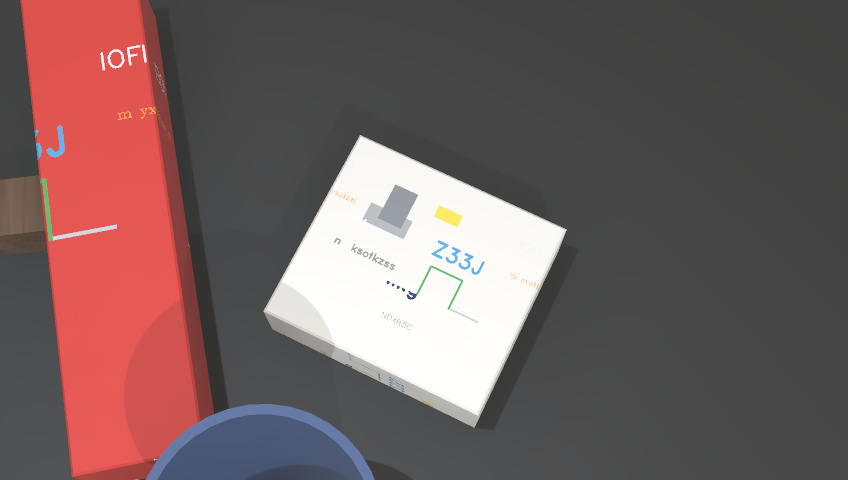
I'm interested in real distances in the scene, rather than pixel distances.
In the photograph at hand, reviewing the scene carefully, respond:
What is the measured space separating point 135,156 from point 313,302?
85mm

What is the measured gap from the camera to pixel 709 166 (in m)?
0.460

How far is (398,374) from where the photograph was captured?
1.326ft

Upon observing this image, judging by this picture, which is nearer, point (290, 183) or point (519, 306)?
point (519, 306)

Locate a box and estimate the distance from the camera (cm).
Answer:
(415, 279), 41.5 cm

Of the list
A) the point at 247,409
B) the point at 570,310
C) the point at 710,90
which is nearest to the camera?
the point at 247,409

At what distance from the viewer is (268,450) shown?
1.213ft

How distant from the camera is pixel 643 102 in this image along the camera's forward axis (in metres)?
0.468

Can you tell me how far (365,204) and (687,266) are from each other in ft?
0.420

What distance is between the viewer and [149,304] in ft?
1.325

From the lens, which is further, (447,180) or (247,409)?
(447,180)

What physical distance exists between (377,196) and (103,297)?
0.341 ft

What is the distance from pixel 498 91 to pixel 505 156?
29mm

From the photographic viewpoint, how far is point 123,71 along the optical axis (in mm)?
431

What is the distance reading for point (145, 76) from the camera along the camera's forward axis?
1.413ft

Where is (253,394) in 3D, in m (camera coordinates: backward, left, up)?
(-0.431, 0.064, -0.058)

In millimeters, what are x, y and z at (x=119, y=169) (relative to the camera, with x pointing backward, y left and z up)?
(-419, 111, 26)

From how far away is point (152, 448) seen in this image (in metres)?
0.388
